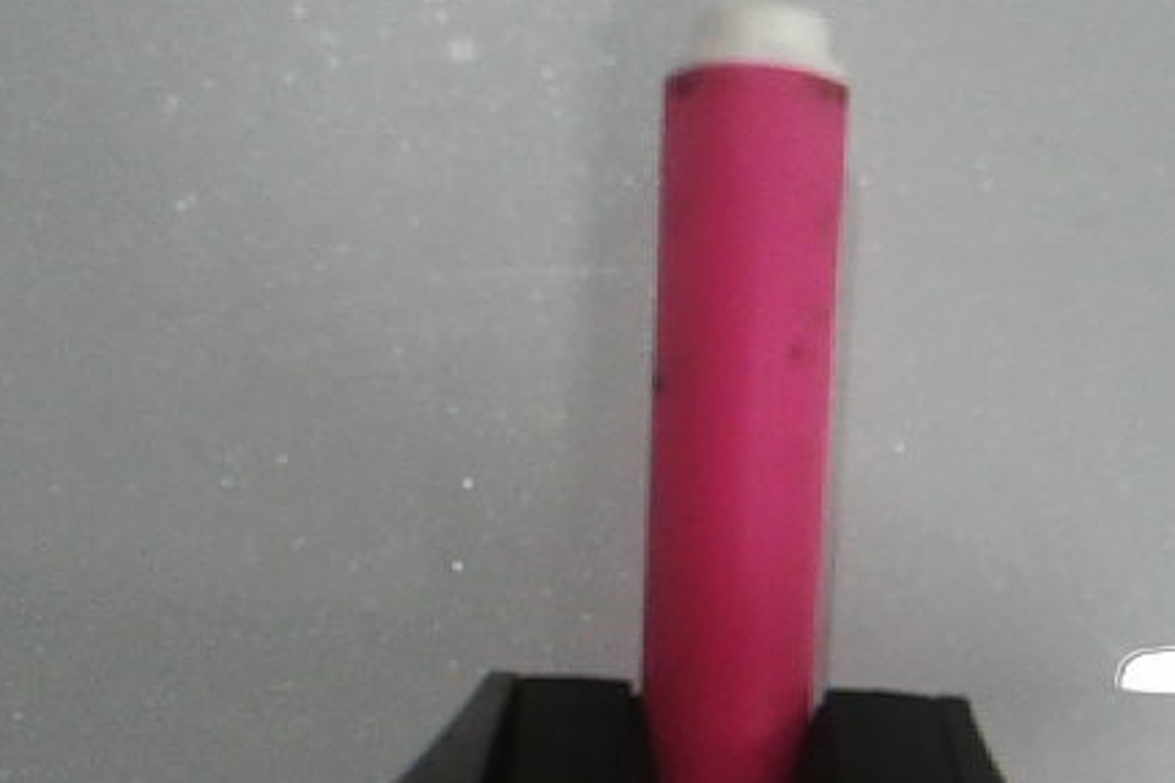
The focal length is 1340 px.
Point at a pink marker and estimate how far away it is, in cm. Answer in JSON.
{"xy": [760, 105], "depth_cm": 9.8}
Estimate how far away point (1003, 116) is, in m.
0.124
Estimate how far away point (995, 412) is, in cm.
12.8
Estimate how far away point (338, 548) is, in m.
0.125
